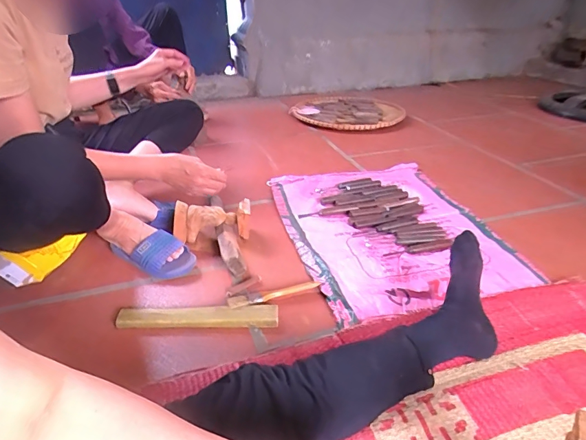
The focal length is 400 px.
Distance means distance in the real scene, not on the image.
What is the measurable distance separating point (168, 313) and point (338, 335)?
30.4 cm

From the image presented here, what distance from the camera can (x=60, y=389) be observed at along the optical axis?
0.302 m

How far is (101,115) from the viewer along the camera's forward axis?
135.5 centimetres

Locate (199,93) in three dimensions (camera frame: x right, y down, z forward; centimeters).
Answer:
(-45.4, -61.5, 193.3)

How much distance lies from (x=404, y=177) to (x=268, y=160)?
1.464ft

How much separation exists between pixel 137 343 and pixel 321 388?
0.346 m

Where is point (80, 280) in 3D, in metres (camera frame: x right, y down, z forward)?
(-0.440, 0.124, 0.820)

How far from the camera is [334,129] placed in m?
1.554

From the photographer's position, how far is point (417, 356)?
573mm

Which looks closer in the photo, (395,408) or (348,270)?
(395,408)

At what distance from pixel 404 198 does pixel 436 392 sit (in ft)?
1.951

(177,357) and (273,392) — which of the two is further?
(177,357)

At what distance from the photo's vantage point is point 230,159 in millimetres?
1365

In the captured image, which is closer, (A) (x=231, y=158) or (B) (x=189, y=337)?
(B) (x=189, y=337)

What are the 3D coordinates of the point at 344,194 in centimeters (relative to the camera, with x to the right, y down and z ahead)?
(14.3, -7.0, 110.8)

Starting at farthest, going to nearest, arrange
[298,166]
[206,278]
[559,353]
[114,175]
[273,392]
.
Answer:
[298,166] → [206,278] → [114,175] → [559,353] → [273,392]

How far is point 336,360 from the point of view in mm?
547

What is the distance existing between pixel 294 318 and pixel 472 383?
30.6cm

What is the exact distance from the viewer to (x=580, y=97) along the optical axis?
5.321 feet

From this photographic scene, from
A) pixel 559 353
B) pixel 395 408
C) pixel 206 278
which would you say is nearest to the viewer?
pixel 395 408

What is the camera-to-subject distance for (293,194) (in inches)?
43.97

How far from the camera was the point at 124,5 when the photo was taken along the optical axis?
1459mm

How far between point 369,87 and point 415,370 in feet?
5.557
